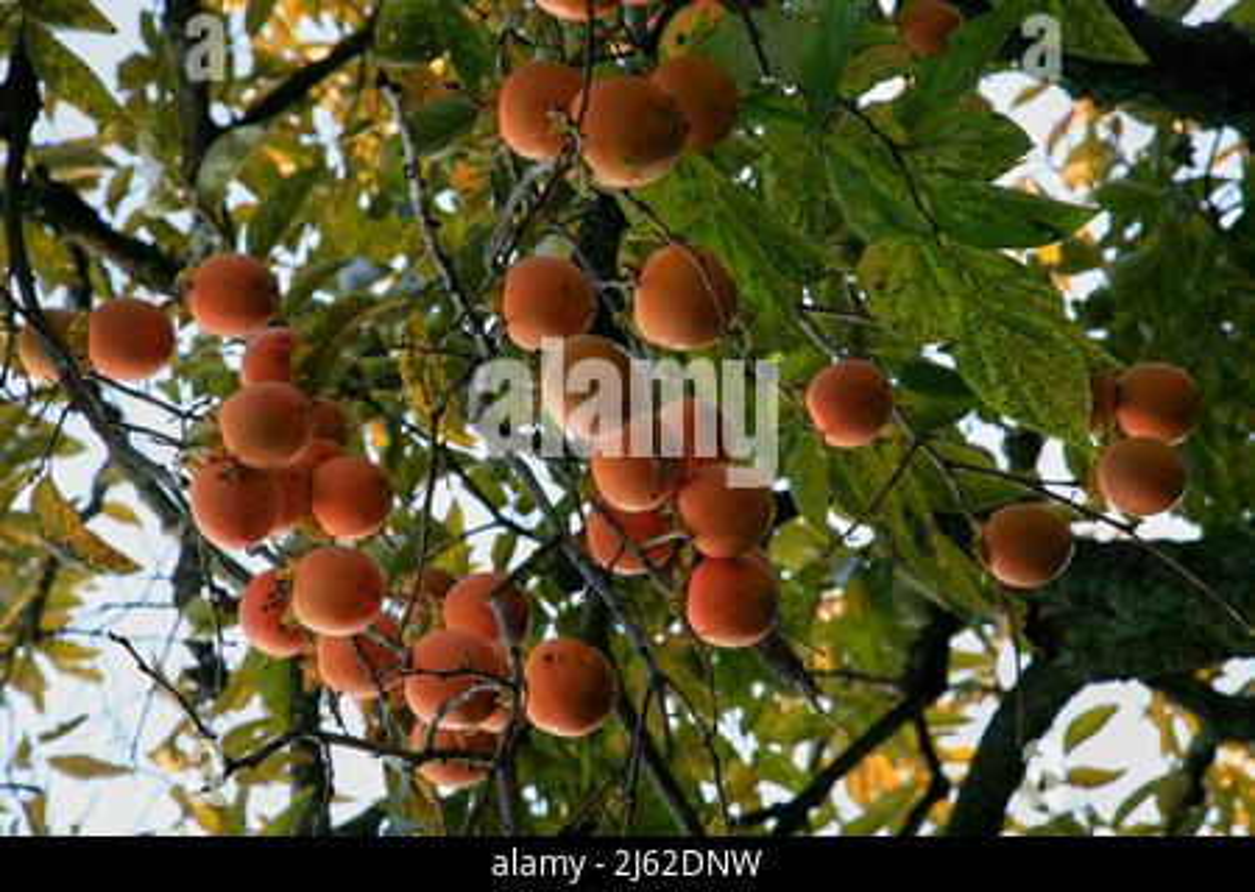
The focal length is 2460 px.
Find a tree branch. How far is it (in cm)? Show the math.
Pixel: (1008, 745)
Edges: (957, 834), (1058, 664)
Apparent span = sqrt((1058 - 957)^2 + (834 - 664)^2) = 198 px
Real span: about 18.6 cm
Distance from the camera = focal length * real span / apparent span = 2460 * 18.6 / 198 = 231.1 cm
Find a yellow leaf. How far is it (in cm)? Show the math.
Pixel: (73, 531)
Edges: (32, 494), (132, 572)
Apparent span = sqrt((132 - 32)^2 + (572 - 494)^2) = 127 px
Real span: about 8.7 cm
Distance from the camera = focal length * real span / apparent span = 2460 * 8.7 / 127 = 168.5 cm
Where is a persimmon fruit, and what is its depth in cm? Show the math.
Pixel: (589, 388)
Edges: (570, 338), (609, 436)
Apparent span = sqrt((609 - 570)^2 + (436 - 338)^2) = 105 px
Real span: about 6.0 cm
Distance from the camera = focal length * real span / apparent span = 2460 * 6.0 / 105 = 140.6 cm
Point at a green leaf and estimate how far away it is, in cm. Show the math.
Pixel: (1019, 347)
Edges: (957, 246), (1069, 436)
Apparent span = sqrt((1069 - 957)^2 + (436 - 246)^2) = 221 px
Real span: about 12.9 cm
Distance from the camera = focal length * real span / apparent span = 2460 * 12.9 / 221 = 143.6 cm
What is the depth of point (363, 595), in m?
1.479
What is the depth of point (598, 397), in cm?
141.7
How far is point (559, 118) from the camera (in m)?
1.333
